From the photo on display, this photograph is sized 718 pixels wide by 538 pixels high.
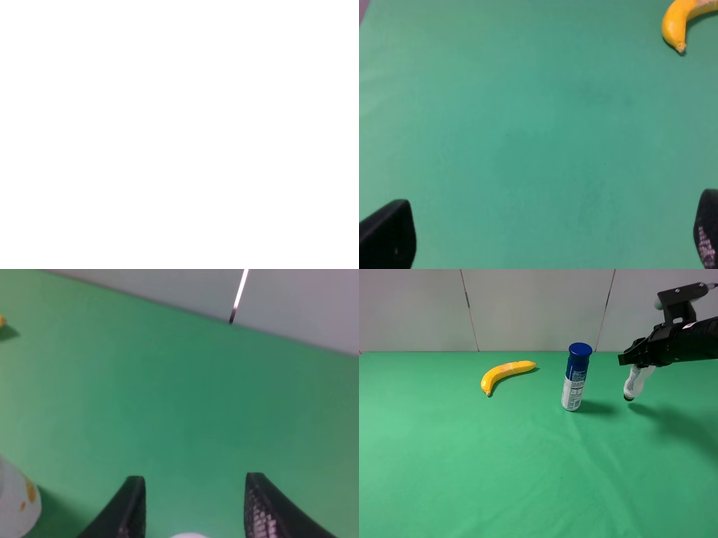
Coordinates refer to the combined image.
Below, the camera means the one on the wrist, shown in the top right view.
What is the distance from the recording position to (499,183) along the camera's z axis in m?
0.377

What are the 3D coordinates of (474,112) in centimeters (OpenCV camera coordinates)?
(-7.9, -2.5, 42.6)

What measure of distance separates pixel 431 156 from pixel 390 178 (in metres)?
0.048

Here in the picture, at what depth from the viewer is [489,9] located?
0.528 m

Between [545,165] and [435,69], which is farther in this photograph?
[435,69]

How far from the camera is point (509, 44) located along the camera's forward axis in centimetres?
49.0

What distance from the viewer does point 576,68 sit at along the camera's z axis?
1.541 feet

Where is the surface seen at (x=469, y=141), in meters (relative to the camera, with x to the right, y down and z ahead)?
(-0.081, 0.010, 0.404)

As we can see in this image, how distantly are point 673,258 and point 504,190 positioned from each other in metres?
0.184

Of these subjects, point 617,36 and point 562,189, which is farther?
point 617,36

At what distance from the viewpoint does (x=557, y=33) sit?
50.5 cm

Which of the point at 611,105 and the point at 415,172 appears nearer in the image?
the point at 415,172

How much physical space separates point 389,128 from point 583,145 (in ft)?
0.761

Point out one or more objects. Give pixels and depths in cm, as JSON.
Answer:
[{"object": "yellow banana", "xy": [684, 19], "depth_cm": 49.6}]

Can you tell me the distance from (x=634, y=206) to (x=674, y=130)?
0.117 metres

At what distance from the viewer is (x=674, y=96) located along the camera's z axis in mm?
449

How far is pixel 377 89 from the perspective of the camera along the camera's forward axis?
1.441ft

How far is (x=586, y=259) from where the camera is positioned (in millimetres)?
338
